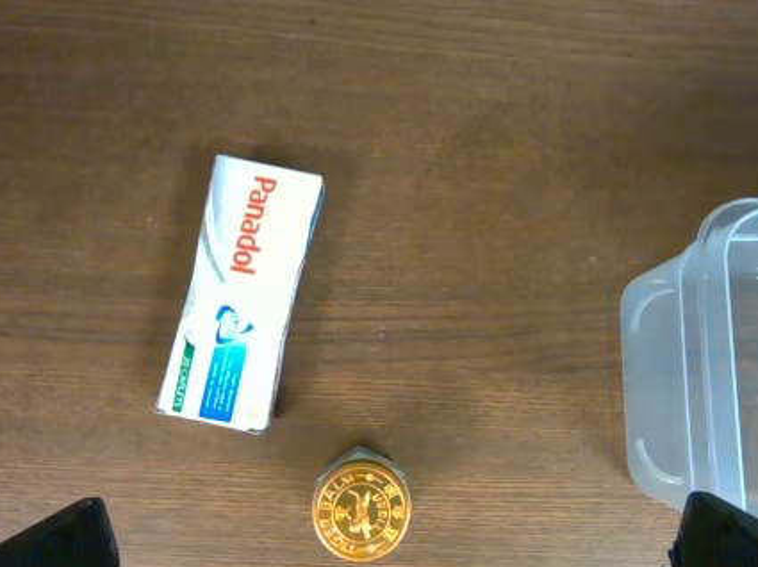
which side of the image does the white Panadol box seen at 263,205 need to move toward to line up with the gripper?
right
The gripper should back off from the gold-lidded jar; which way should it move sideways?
right
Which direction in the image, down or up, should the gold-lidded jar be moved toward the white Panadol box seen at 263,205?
up
